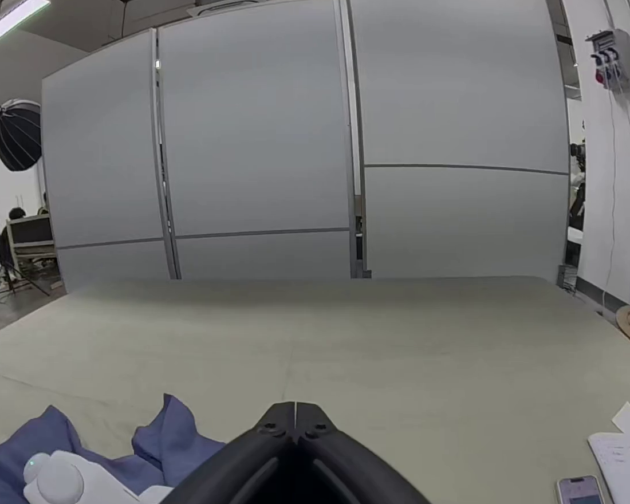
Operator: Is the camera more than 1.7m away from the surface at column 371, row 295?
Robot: No.
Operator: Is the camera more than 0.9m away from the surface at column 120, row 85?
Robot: Yes.
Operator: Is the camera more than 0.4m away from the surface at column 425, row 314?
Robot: Yes.
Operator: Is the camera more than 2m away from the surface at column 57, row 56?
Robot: Yes.
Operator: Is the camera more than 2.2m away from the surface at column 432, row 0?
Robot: No.
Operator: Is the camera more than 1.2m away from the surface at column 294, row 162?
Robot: Yes.
